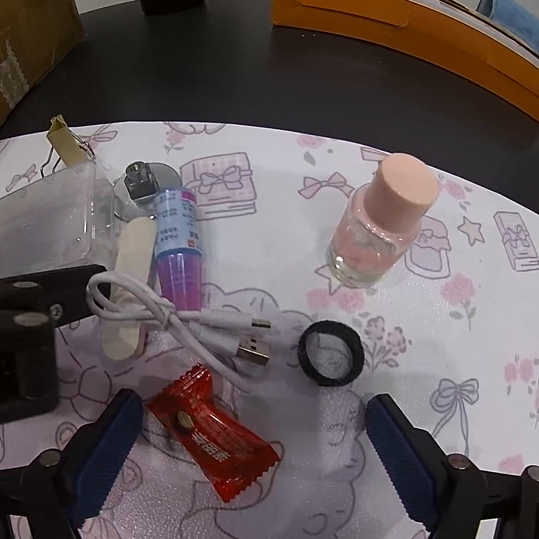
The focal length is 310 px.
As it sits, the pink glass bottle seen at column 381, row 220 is 6.0cm tall.
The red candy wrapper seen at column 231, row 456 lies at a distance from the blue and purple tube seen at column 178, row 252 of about 7.8cm.
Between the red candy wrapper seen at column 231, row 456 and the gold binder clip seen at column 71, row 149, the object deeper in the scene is the gold binder clip.
